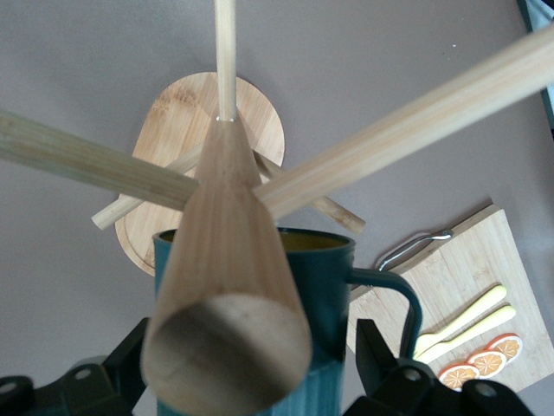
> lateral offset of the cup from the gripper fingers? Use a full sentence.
The lateral offset of the cup from the gripper fingertips is 2.5 cm right.
